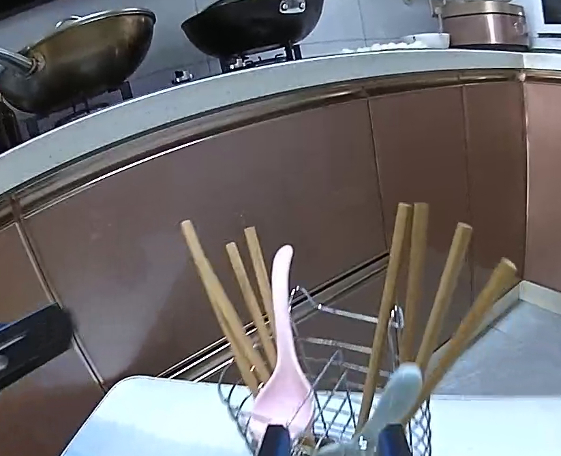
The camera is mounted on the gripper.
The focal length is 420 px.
Give an estimate of the distance between the surface at (x=528, y=10) and the surface at (x=395, y=26). Give it in cm. Round it.
=> 53 cm
Compared with the surface at (x=455, y=117), is the surface at (x=395, y=26) farther from the camera? Write 1 for yes and 0 for no.
=> 1
Is the surface at (x=43, y=191) farther from the camera than the surface at (x=3, y=365)? Write 1 for yes and 0 for no.
=> 1
please estimate depth for the surface at (x=528, y=10)
Give it in cm. Round it.
=> 126 cm
Of the surface at (x=191, y=397) and the surface at (x=435, y=1), which sits deeper in the scene?
=> The surface at (x=435, y=1)
